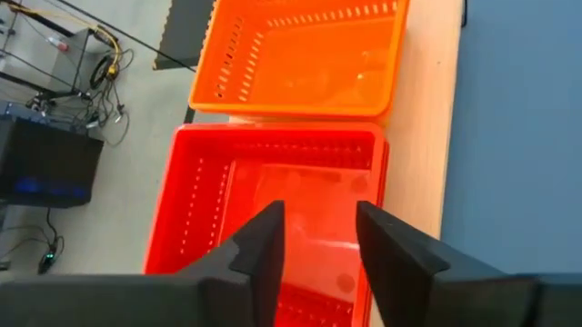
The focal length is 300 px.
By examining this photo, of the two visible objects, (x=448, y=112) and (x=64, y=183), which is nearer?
(x=448, y=112)

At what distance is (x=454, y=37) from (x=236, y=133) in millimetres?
155

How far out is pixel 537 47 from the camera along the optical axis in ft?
0.665

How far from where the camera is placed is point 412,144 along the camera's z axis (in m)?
0.189

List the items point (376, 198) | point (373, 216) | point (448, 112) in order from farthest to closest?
1. point (448, 112)
2. point (376, 198)
3. point (373, 216)

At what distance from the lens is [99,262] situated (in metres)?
1.705

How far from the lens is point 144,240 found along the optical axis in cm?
156.7

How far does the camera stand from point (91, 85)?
217.7cm

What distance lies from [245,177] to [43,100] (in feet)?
9.388

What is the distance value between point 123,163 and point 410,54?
1.970 m

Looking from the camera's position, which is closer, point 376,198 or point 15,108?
point 376,198

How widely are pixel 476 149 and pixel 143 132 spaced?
6.225 ft

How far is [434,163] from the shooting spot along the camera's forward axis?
0.181 meters

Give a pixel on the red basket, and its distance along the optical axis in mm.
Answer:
(274, 192), 228 mm

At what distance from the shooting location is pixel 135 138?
1807 millimetres

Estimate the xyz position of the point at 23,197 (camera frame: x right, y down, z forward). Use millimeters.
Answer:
(-1524, 175, 1643)

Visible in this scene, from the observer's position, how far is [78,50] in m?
2.222

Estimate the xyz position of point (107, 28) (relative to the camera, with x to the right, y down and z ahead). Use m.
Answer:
(-1.431, -1.064, 2.244)
